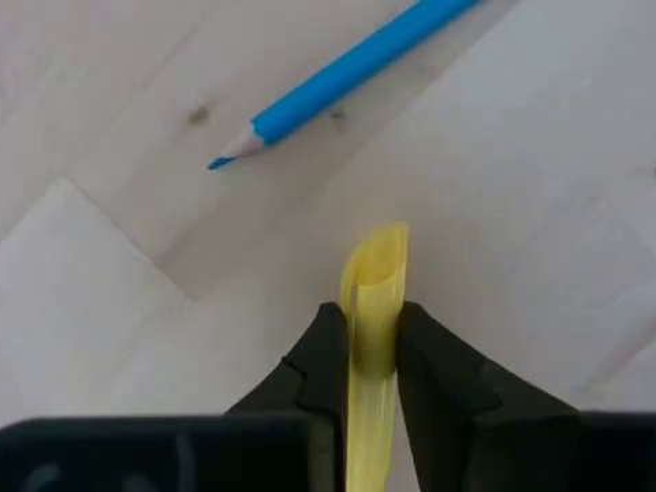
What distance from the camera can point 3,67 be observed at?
10.8 centimetres

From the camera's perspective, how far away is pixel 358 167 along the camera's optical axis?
11.4 cm

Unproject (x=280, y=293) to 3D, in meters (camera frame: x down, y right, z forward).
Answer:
(0.013, -0.013, 0.120)

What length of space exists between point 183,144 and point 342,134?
0.040 meters

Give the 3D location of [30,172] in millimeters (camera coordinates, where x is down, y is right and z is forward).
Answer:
(-19, -76, 113)

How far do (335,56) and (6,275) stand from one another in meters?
0.104

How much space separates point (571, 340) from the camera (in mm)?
124

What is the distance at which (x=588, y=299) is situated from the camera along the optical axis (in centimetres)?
12.1

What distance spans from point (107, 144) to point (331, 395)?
0.291ft

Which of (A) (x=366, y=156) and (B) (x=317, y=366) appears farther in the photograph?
(A) (x=366, y=156)

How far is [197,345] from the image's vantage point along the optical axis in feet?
0.404

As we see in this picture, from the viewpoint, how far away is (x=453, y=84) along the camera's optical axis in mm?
110

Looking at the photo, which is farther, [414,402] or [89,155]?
[89,155]

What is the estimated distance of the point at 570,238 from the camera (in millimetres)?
118

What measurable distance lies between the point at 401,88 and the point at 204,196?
5.7 centimetres

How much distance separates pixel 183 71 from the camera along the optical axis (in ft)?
0.357

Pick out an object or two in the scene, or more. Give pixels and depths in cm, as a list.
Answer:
- yellow pencil (371, 315): 10.0 cm
- blue pen (343, 82): 10.5 cm
